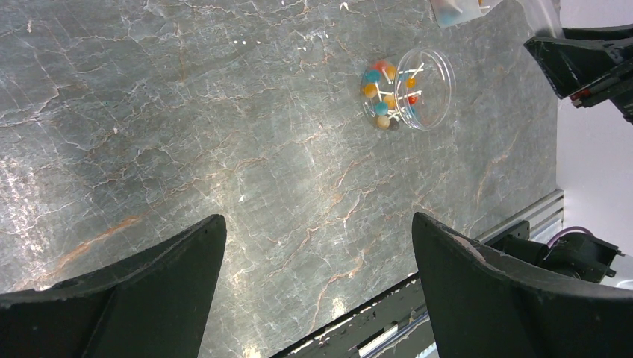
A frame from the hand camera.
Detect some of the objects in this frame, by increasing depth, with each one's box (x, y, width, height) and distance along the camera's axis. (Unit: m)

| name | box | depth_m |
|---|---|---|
| colorful lollipop | [365, 69, 16, 14] | 0.345 |
| colorful lollipop | [364, 83, 14, 15] | 0.347 |
| colorful lollipop | [375, 101, 14, 15] | 0.353 |
| colorful lollipop | [376, 116, 14, 14] | 0.361 |
| translucent plastic container | [361, 48, 94, 83] | 0.401 |

